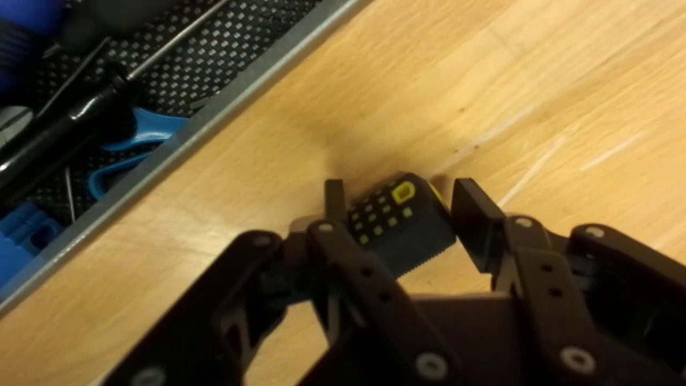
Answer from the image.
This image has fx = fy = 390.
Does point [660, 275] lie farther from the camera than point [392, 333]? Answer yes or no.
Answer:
yes
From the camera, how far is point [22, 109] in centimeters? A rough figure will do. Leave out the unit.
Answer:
27
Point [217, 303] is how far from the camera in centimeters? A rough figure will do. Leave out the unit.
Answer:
9
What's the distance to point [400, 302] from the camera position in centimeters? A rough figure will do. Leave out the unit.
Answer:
8
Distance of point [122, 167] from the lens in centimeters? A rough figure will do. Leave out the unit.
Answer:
31
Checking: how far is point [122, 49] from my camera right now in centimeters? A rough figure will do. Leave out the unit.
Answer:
27
